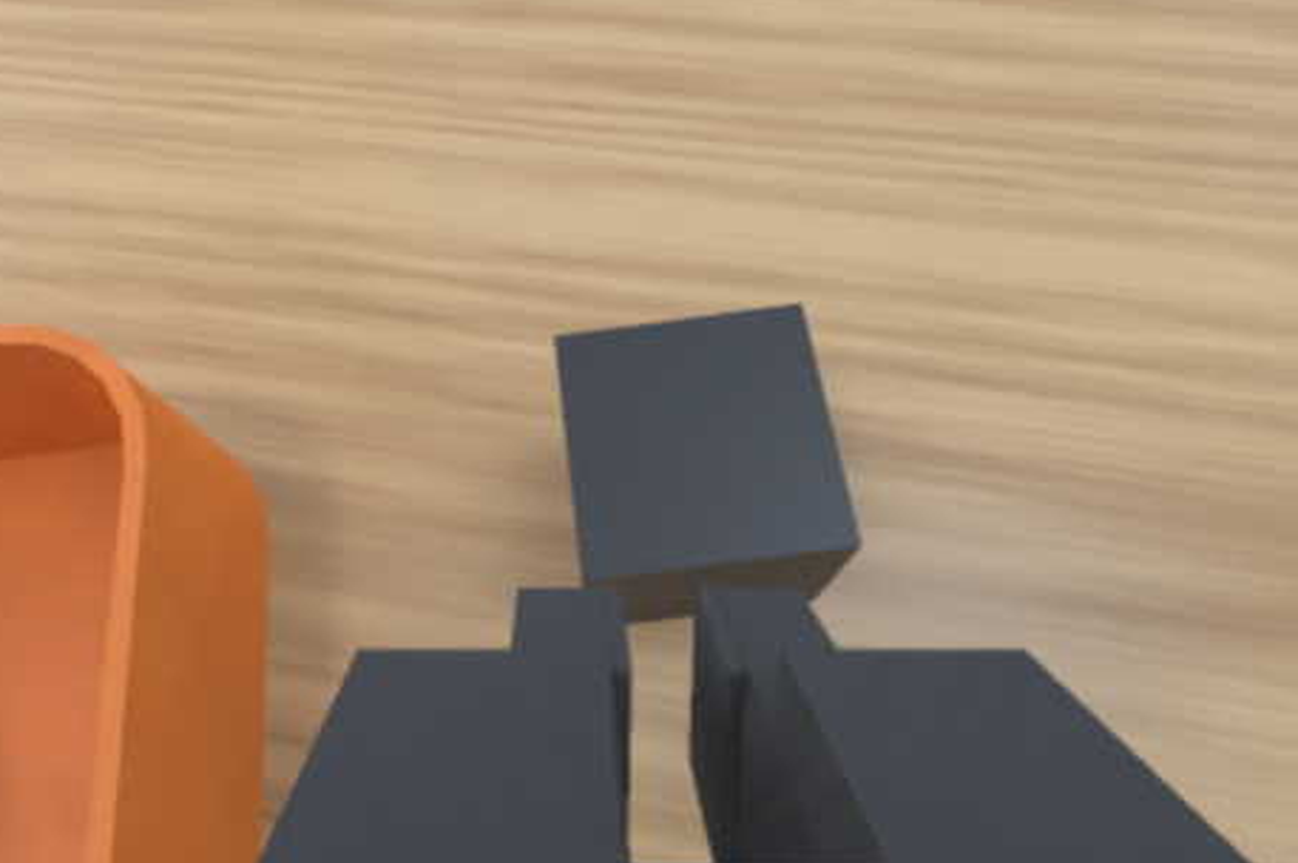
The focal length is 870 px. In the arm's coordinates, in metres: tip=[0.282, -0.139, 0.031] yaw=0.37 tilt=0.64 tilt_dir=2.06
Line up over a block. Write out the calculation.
Block: pixel (702, 458)
Spot straight below the gripper: (651, 727)
Error right in the picture ~ 0.011 m
Error up in the picture ~ 0.040 m
Picture right, in the arm's axes = (cos(yaw), sin(yaw)) = (cos(0.37), sin(0.37)) = (0.932, 0.362)
Picture up, in the arm's axes = (-sin(yaw), cos(yaw)) = (-0.362, 0.932)
Move = error right * picture right + error up * picture up = 0.011 * (0.932, 0.362) + 0.040 * (-0.362, 0.932) = (-0.004, 0.041) m
New position = tip + move = (0.282, -0.139) + (-0.004, 0.041) = (0.278, -0.098) m
Distance to move = sqrt((-0.004)**2 + 0.041**2) = 0.041 m
Already lined up (within 0.02 m)? 0.041 >= 0.02, so no
